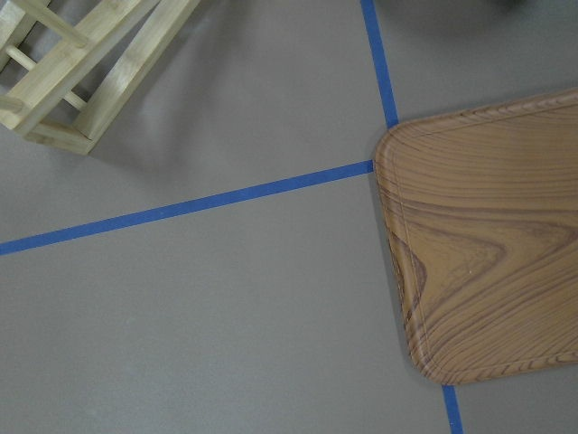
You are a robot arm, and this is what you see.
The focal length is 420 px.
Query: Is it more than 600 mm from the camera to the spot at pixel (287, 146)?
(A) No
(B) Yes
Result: A
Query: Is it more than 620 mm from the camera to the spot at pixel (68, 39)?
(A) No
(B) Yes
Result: A
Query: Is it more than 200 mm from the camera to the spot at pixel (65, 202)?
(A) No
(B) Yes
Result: B
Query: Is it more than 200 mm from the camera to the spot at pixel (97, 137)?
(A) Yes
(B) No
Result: A
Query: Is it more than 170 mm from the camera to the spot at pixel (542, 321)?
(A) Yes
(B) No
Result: A
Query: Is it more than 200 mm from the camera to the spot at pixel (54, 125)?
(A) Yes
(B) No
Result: A
